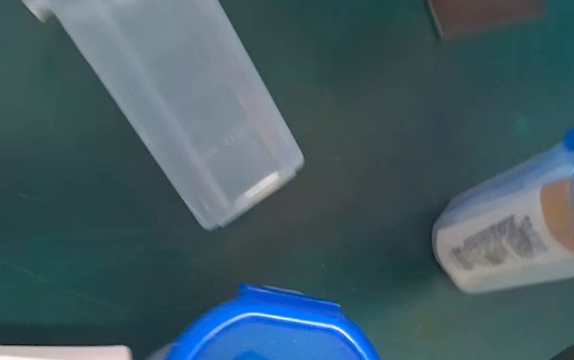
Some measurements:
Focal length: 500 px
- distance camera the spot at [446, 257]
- ~34.7 cm
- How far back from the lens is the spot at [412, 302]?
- ~34.1 cm
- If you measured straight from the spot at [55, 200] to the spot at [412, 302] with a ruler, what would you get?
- ~23.3 cm
